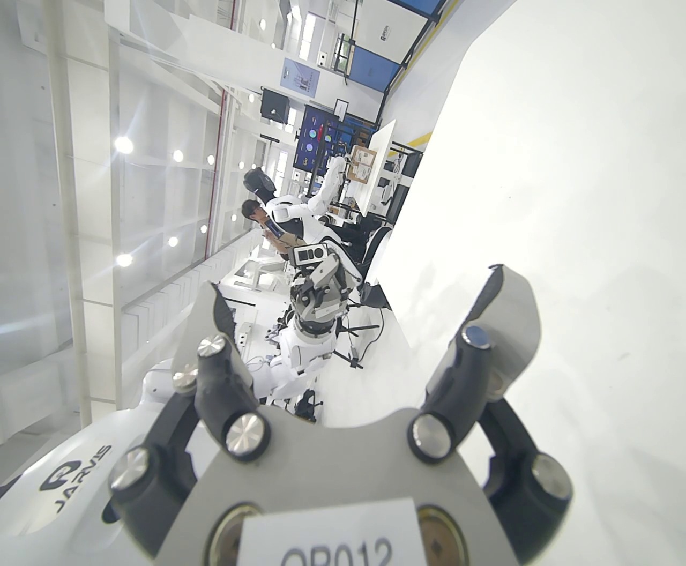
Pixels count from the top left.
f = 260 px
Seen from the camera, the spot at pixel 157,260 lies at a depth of 478 cm.
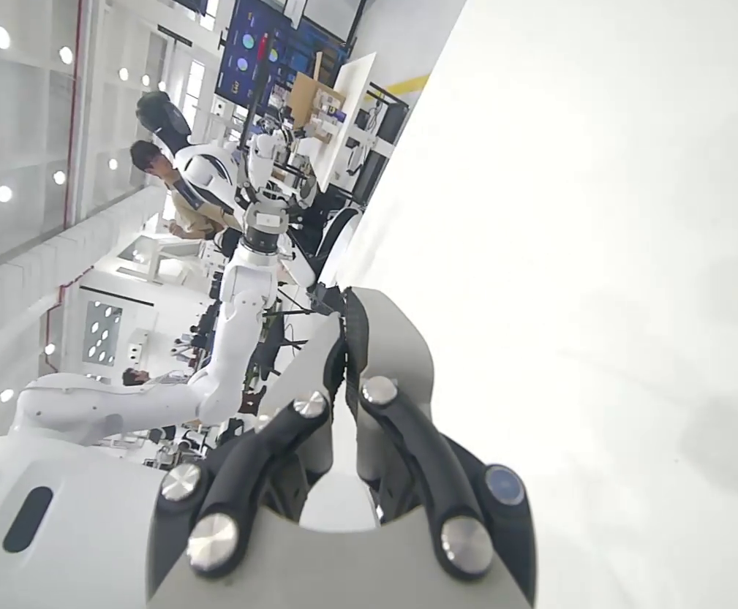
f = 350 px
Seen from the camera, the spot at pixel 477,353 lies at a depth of 33 cm.
